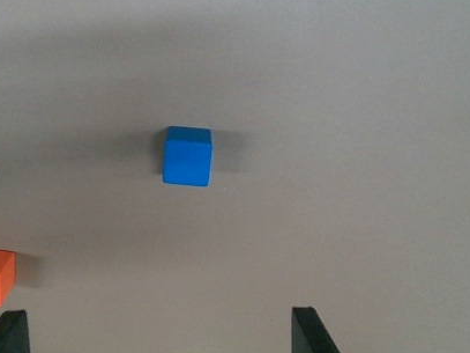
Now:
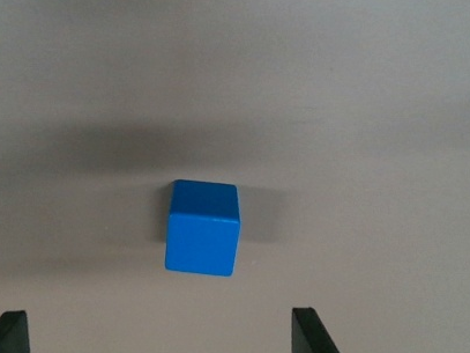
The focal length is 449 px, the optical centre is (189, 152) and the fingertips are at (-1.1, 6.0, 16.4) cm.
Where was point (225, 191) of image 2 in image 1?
[202, 131]
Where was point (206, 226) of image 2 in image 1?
[189, 148]
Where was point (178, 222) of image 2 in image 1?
[171, 146]
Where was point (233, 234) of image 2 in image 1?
[208, 153]
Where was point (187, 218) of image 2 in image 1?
[177, 143]
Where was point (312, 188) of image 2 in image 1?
[264, 130]
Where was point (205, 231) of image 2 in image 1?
[189, 151]
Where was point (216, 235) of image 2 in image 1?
[196, 154]
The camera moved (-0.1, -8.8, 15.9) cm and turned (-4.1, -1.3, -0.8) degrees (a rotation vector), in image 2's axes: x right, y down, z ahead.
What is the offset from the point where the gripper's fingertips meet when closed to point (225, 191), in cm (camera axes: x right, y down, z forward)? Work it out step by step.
Same point in image 1: (202, 131)
Lens distortion: small
Corrected for the turn = (202, 131) rotated by (4.1, 1.3, 0.8) degrees = (213, 99)
Disparity in y = 99 - 191 = -92 px
Pixels from centre = 99 - 152 = -53 px
Depth = (focal length · move down - pixels from centre · move ahead) / disparity = (449 · (-8.8) - (-53) · 15.9) / (-92) = (-3951.2 - (-842.7)) / (-92) = -3108.5 / (-92) = 33.8 cm
Right of the camera = (x - centre x) · depth / focal length = (225 - 189) · 33.8 / 449 = 2.7 cm
Down from the camera = (y - centre y) · depth / focal length = (191 - 152) · 33.8 / 449 = 2.9 cm
Offset = (right, down, depth) - fingertips = (2.7, 2.9, 33.8) - (-1.1, 6.0, 16.4) = (3.8, -3.1, 17.4) cm
If I closed now, would that point be between the fingertips? no
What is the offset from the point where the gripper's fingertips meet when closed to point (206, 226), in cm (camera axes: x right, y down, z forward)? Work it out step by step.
Same point in image 1: (189, 148)
Lens distortion: small
Corrected for the turn = (189, 148) rotated by (4.1, 1.3, 0.8) degrees = (199, 116)
Disparity in y = 116 - 226 = -110 px
Pixels from centre = 116 - 152 = -36 px
Depth = (focal length · move down - pixels from centre · move ahead) / disparity = (449 · (-8.8) - (-36) · 15.9) / (-110) = (-3951.2 - (-572.4)) / (-110) = -3378.8 / (-110) = 30.7 cm
Right of the camera = (x - centre x) · depth / focal length = (206 - 189) · 30.7 / 449 = 1.2 cm
Down from the camera = (y - centre y) · depth / focal length = (226 - 152) · 30.7 / 449 = 5.1 cm
Offset = (right, down, depth) - fingertips = (1.2, 5.1, 30.7) - (-1.1, 6.0, 16.4) = (2.3, -0.9, 14.3) cm
If I closed now, would that point be between the fingertips? no
